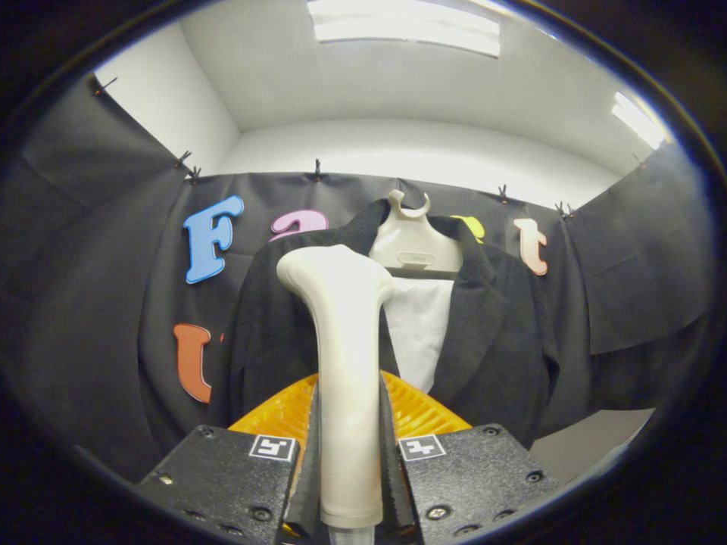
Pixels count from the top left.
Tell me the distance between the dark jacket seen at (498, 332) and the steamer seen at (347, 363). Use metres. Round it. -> Best guess: 0.18 metres.
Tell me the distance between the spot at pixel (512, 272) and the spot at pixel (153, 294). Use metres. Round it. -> Best guess: 0.90 metres.
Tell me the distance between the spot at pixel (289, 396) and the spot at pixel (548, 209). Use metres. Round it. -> Best guess: 1.28 metres.
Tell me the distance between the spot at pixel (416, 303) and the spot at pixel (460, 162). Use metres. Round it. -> Best guess: 1.25 metres.
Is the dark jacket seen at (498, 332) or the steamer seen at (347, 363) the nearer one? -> The steamer, I think.
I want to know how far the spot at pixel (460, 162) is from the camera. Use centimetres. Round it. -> That's 113 centimetres.
